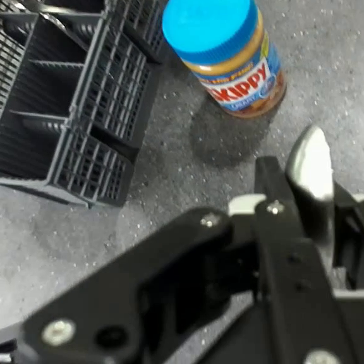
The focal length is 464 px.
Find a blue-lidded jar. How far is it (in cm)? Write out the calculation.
Pixel: (209, 17)
Opposite edges: (187, 66), (263, 28)
Size in pixels = √((263 - 187)² + (66 - 28)²) = 85 px
Real size ≈ 6.4 cm
Depth = focal length · real size / size in pixels = 464 · 6.4 / 85 = 34.9 cm
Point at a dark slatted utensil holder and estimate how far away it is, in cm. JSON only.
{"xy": [114, 86], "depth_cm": 42.0}
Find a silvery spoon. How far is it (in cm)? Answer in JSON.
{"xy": [312, 162], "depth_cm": 15.5}
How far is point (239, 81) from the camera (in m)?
0.366
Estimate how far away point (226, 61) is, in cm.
33.9
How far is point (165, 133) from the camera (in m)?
0.473
